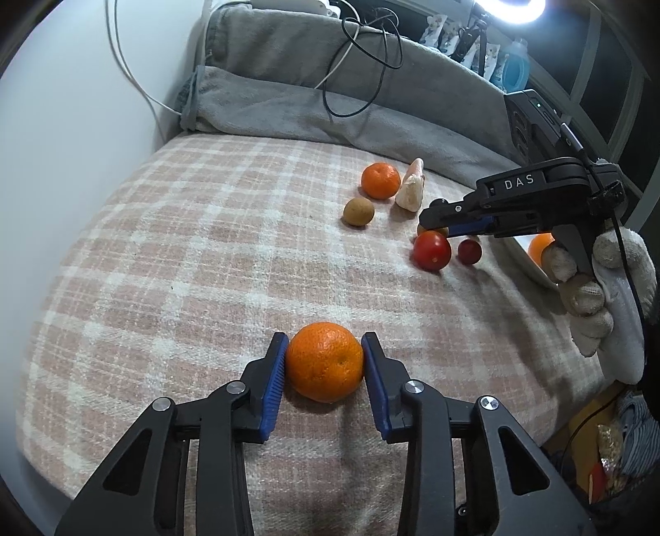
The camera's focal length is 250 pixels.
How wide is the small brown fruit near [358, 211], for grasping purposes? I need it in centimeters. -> 2.6 cm
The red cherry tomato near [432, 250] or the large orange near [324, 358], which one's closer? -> the large orange
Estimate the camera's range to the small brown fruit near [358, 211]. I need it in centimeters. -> 20.3 cm
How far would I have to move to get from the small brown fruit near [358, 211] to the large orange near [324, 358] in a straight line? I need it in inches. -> 5.5 in
